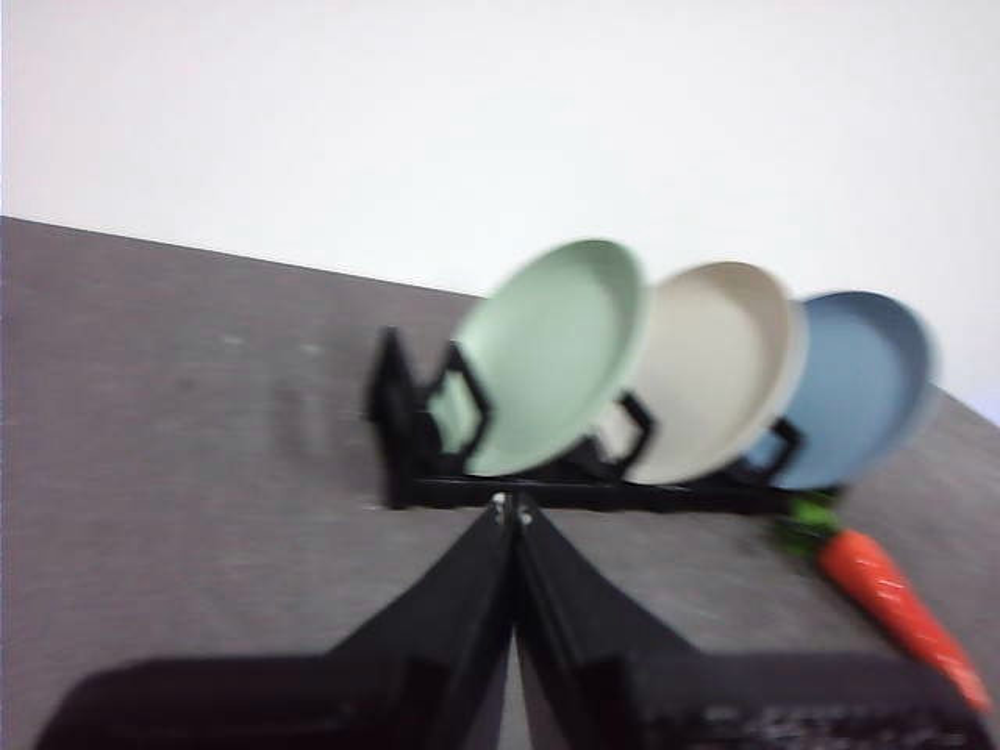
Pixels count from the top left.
tcp to the plate rack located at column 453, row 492 along the approach axis, how far
(Unit: mm)
321 millimeters.
tcp to the green plate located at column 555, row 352 along the approach axis, how far
(Unit: mm)
396 millimeters.
What's the left-right separation from the fingertips to the green plate? (Unit: mm)
33 millimeters to the right.
